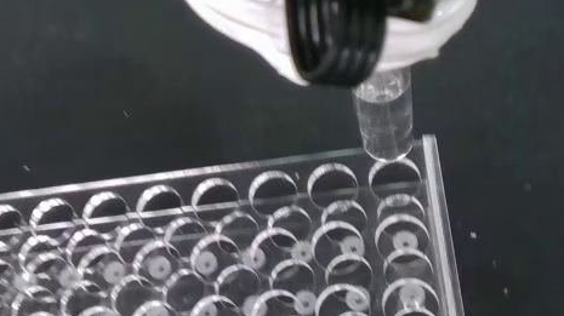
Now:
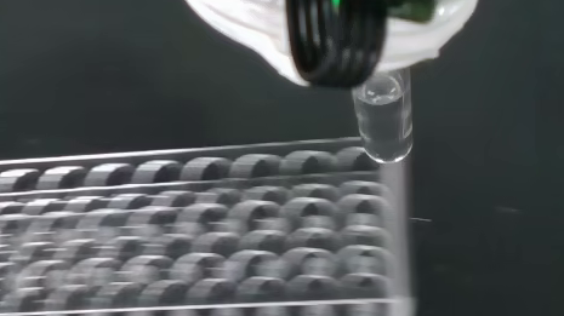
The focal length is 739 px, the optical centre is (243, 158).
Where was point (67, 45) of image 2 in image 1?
[55, 58]
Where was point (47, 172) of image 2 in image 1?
[40, 206]
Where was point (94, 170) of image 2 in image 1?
[90, 201]
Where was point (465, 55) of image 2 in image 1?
[509, 39]
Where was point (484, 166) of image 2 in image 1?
[542, 170]
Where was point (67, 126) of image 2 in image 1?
[60, 152]
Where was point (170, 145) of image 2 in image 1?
[176, 167]
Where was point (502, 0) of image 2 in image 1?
out of view
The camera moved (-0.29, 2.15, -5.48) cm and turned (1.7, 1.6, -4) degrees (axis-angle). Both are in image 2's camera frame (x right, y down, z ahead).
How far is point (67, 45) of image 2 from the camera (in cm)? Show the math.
Match in image 1: (55, 58)
Lens distortion: small
With the camera's turn undone = (55, 58) rotated by (-1.7, -1.6, 4) degrees = (40, 66)
Shift in x = 40 - 67 = -27 px
Pixels from centre = 40 - 243 = -203 px
Depth = (focal length * move right - pixels from centre * move ahead) / shift = (739 * (-0.29) - (-203) * (-5.48)) / (-27) = (-214.31 - 1112.44) / (-27) = -1326.75 / (-27) = 49.1 cm
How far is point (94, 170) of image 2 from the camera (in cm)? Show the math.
Match in image 1: (90, 201)
Lens distortion: small
With the camera's turn undone = (90, 201) rotated by (-1.7, -1.6, 4) degrees = (65, 212)
Shift in y = 212 - 170 = 42 px
Pixels from centre = 212 - 158 = 54 px
Depth = (focal length * move down - pixels from centre * move ahead) / shift = (739 * 2.15 - 54 * (-5.48)) / 42 = (1588.85 - (-295.92)) / 42 = 1884.77 / 42 = 44.9 cm
